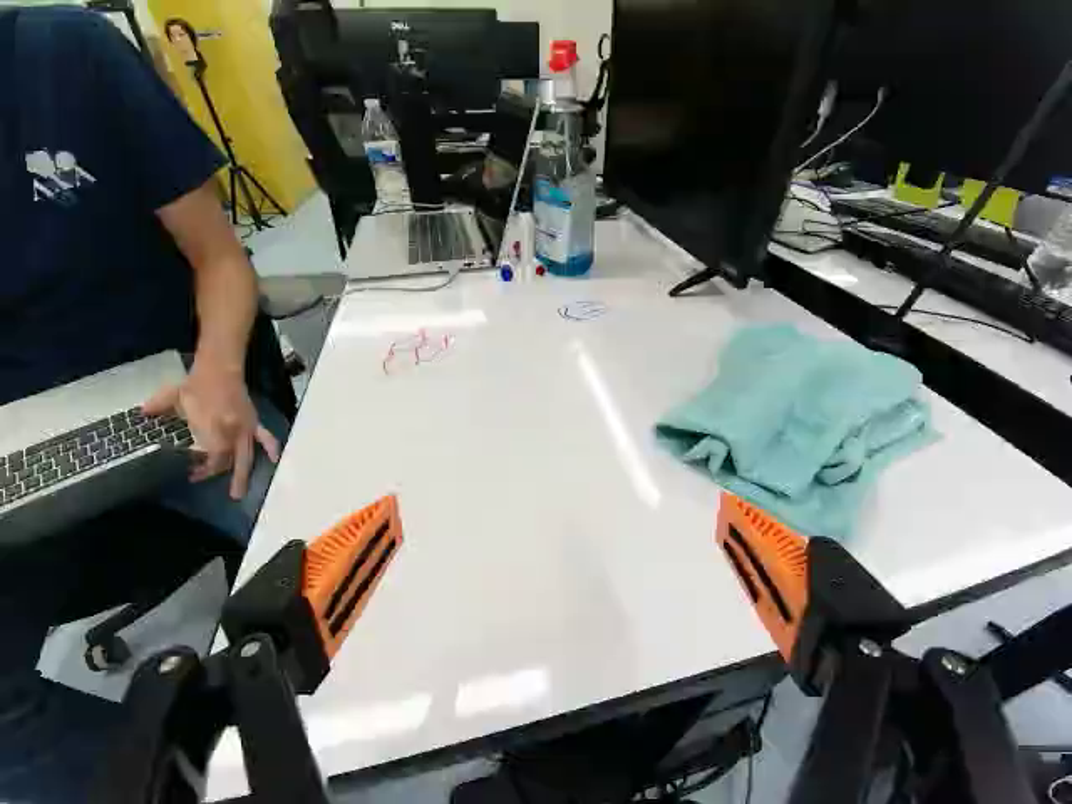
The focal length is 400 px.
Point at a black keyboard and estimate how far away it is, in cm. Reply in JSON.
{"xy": [438, 235], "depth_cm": 71.1}
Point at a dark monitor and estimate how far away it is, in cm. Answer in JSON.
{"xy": [716, 79], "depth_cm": 45.7}
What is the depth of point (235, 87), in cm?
279.5
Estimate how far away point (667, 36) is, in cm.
53.9
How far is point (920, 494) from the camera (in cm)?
29.0
